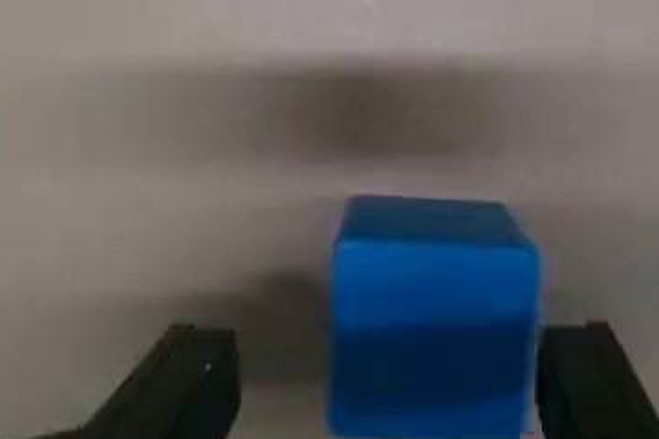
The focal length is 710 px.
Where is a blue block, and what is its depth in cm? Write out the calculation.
Position in the image: (434, 284)
Opposite edges: (332, 316), (537, 322)
Span in the image = sqrt((537 - 332)^2 + (322 - 316)^2) = 205 px
True span: about 4.7 cm
Depth = focal length * true span / span in the image = 710 * 4.7 / 205 = 16.3 cm
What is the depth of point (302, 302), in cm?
21.1
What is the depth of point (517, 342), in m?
0.163
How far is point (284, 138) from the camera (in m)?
0.206
